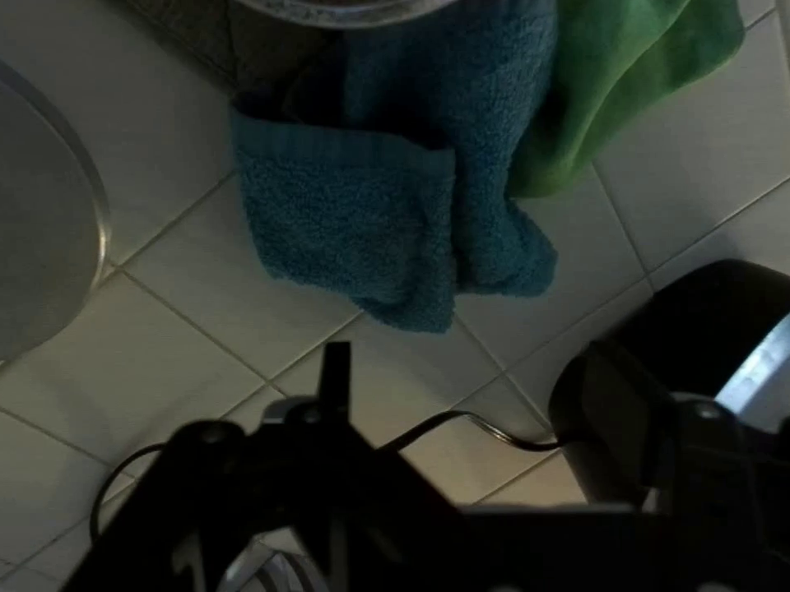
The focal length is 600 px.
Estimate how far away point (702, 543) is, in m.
0.078
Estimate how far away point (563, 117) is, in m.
0.249
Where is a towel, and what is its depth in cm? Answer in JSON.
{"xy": [360, 215], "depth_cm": 25.9}
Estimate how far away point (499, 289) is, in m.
0.298
